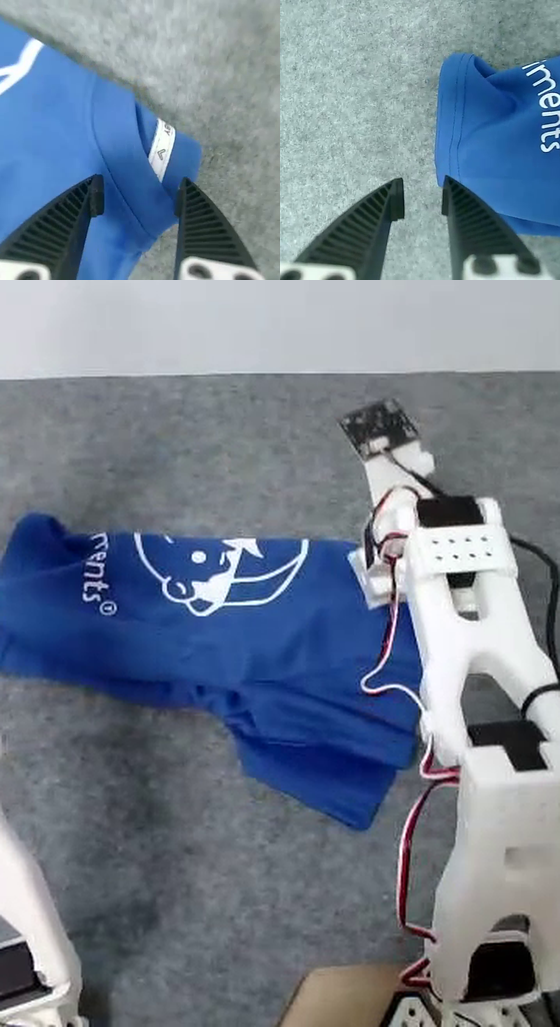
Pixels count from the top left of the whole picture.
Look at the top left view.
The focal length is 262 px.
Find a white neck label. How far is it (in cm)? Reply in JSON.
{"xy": [161, 148], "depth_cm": 13.6}
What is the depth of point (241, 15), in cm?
15.5
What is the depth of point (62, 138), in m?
0.134
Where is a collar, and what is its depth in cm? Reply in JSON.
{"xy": [116, 135], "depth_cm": 13.4}
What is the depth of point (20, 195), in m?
0.134
